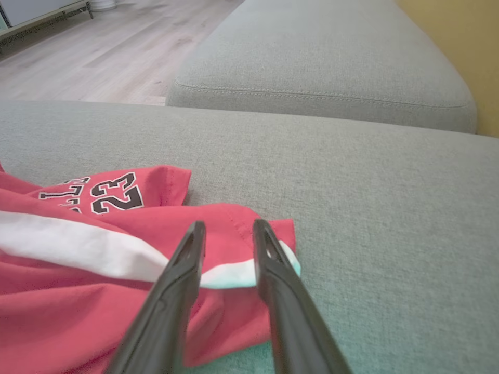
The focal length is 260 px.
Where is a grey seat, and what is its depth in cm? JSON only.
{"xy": [335, 58], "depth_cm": 44.3}
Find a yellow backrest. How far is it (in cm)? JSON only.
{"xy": [494, 35], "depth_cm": 41.8}
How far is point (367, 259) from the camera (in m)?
0.157
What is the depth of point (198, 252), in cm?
8.5
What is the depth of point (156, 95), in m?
1.196
